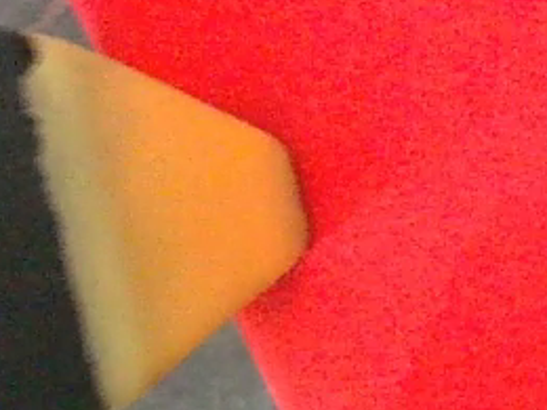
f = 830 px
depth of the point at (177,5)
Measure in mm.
The photo places the point at (177,5) at a depth of 117 mm.
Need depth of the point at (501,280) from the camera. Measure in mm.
The point at (501,280) lies at roughly 87 mm from the camera.
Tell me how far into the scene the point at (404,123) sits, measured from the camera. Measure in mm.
Measured from the camera, the point at (404,123) is 95 mm away.
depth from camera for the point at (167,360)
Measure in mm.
The scene depth at the point at (167,360) is 79 mm.
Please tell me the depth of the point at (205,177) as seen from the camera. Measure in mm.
Relative to the camera, the point at (205,177) sits at a depth of 89 mm.
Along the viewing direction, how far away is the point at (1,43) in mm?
Along the camera's viewing axis, the point at (1,43) is 77 mm out.
